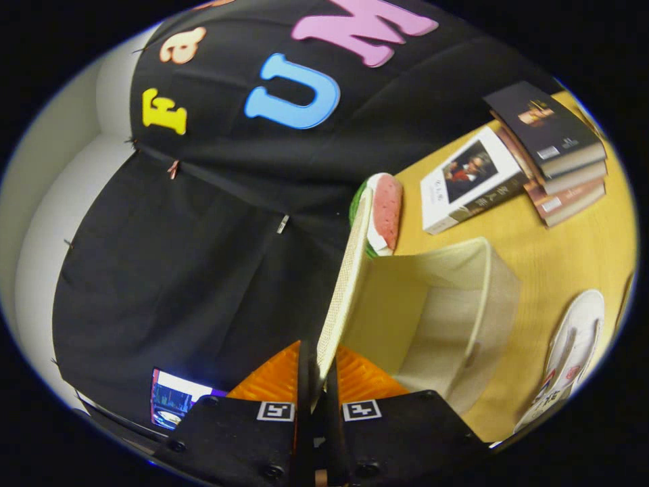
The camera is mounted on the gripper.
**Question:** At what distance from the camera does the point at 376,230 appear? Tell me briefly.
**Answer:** Estimated at 20.6 inches.

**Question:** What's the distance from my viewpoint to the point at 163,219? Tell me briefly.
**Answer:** I'd estimate 36.4 inches.

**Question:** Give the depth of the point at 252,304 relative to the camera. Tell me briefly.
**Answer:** Somewhere near 38.3 inches.

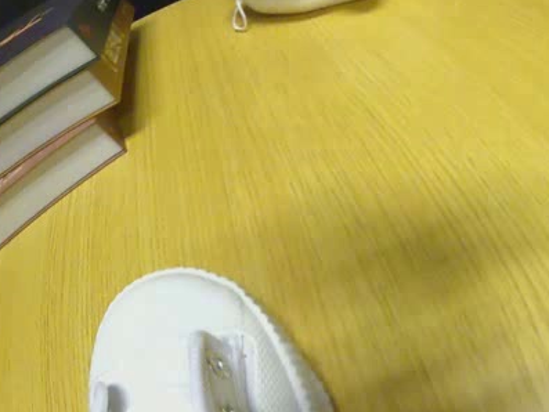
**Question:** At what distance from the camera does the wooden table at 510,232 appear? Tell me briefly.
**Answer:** Estimated at 7.1 inches.

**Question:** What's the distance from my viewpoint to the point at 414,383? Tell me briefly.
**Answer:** I'd estimate 6.1 inches.

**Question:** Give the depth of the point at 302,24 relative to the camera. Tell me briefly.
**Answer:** Somewhere near 14.2 inches.

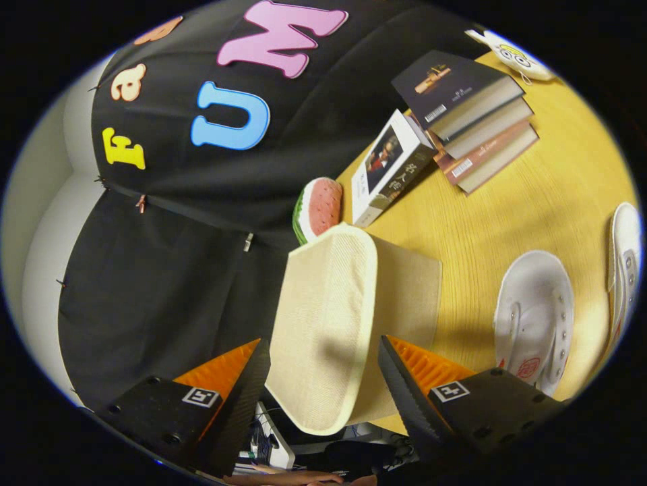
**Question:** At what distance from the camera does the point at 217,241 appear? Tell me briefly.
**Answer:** Estimated at 44.0 inches.

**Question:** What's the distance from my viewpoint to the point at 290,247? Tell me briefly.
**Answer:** I'd estimate 47.9 inches.

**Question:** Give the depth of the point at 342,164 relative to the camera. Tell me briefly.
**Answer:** Somewhere near 30.7 inches.

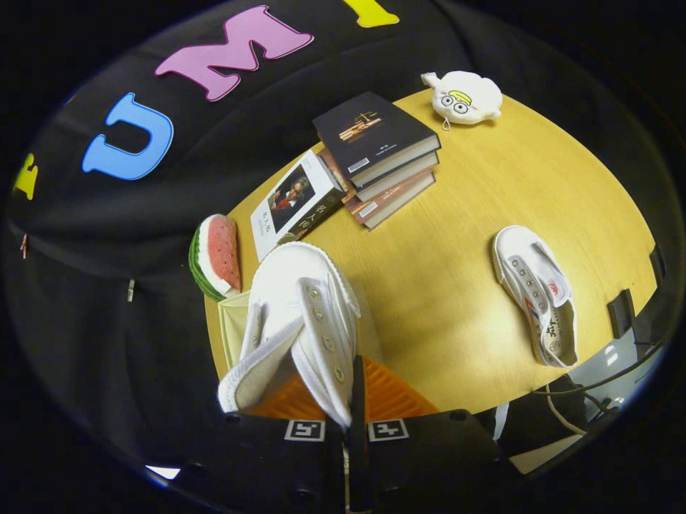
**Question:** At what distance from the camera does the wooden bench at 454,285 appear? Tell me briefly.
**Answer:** Estimated at 13.2 inches.

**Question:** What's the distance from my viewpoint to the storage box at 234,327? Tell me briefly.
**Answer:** I'd estimate 12.9 inches.

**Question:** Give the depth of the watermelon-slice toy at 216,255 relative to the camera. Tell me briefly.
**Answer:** Somewhere near 20.6 inches.

